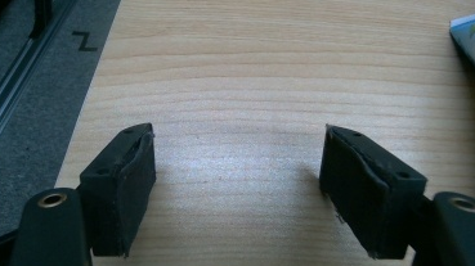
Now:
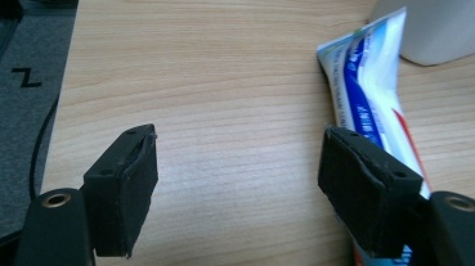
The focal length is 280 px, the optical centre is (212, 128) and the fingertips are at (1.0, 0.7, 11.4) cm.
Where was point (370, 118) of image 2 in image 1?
out of view
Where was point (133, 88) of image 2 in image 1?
[194, 47]
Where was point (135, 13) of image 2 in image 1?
out of view
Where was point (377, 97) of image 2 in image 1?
out of view
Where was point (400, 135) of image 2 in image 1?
out of view
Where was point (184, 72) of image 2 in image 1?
[263, 35]
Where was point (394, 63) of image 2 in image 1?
out of view
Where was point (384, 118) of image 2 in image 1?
out of view
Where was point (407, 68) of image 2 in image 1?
out of view
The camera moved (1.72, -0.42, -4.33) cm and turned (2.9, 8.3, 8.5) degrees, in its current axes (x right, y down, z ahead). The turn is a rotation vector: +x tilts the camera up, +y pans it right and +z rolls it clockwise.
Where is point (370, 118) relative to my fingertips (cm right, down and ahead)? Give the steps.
In image 1: out of view, so can't triangulate
Estimated depth ≈ 13.7 cm
Right of the camera = (x - centre x) · depth / focal length = (370 - 212) · 13.7 / 280 = 7.7 cm
Down from the camera = (y - centre y) · depth / focal length = (118 - 128) · 13.7 / 280 = -0.5 cm
Offset = (right, down, depth) - fingertips = (7.7, -0.5, 13.7) - (1.0, 0.7, 11.4) = (6.7, -1.2, 2.3) cm
Would the fingertips close on that exact spot? no
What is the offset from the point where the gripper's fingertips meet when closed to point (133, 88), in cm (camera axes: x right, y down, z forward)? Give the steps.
In image 1: (194, 47)
Lens distortion: small
With the camera's turn undone = (194, 47) rotated by (-2.9, -8.3, -8.5) degrees = (142, 67)
Disparity in y = 67 - 88 = -21 px
Pixels from centre = 67 - 128 = -61 px
Depth = (focal length · move down - pixels from centre · move ahead) / disparity = (280 · (-0.42) - (-61) · (-4.33)) / (-21) = (-117.6 - 264.13) / (-21) = -381.73 / (-21) = 18.2 cm
Right of the camera = (x - centre x) · depth / focal length = (133 - 212) · 18.2 / 280 = -5.1 cm
Down from the camera = (y - centre y) · depth / focal length = (88 - 128) · 18.2 / 280 = -2.6 cm
Offset = (right, down, depth) - fingertips = (-5.1, -2.6, 18.2) - (1.0, 0.7, 11.4) = (-6.1, -3.3, 6.8) cm
Would the fingertips close on that exact spot? no
